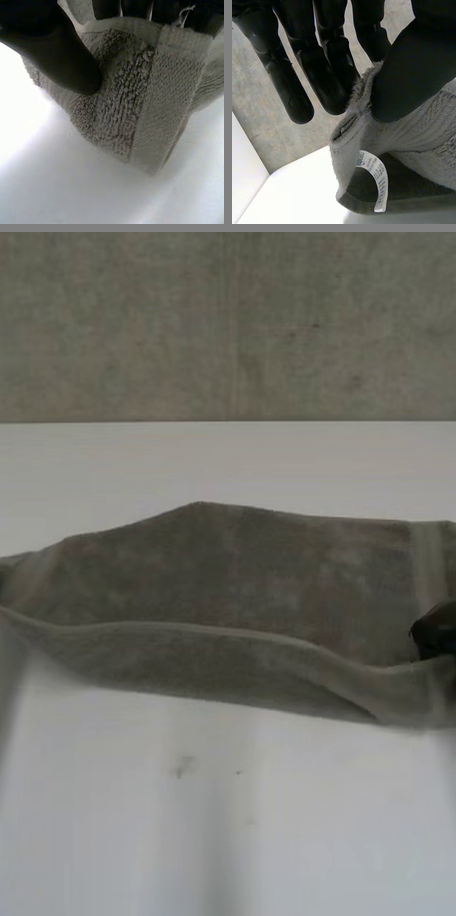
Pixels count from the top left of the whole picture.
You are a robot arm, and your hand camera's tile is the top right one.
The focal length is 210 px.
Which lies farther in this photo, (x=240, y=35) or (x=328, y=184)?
(x=240, y=35)

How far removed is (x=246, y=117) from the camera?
27.07 inches

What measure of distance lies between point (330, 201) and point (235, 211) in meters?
0.244

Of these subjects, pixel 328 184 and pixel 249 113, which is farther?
pixel 249 113

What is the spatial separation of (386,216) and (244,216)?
1.109 feet

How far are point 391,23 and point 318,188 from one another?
563mm

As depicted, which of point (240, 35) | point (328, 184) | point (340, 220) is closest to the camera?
point (340, 220)

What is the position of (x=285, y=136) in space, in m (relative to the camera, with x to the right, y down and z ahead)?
(-0.196, 0.083, 0.706)

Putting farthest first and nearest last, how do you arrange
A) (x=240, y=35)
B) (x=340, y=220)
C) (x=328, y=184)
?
(x=240, y=35) > (x=328, y=184) > (x=340, y=220)

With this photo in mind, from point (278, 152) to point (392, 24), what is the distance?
0.579 m

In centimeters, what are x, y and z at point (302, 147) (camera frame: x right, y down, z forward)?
(-14.0, 12.1, 71.4)

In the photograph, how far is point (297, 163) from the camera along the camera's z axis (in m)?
0.650

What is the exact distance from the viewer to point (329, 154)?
24.19 inches

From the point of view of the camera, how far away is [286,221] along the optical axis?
38.7 centimetres

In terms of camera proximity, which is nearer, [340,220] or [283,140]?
[340,220]

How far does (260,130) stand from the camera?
697 mm

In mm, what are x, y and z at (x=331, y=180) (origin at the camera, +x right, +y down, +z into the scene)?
(-26, 153, 459)

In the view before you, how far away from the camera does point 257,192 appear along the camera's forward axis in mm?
581

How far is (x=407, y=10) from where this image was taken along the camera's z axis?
0.679 metres

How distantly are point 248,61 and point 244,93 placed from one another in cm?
10.1

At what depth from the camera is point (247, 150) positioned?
2.129 feet

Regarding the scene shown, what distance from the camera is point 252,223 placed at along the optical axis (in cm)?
42.7
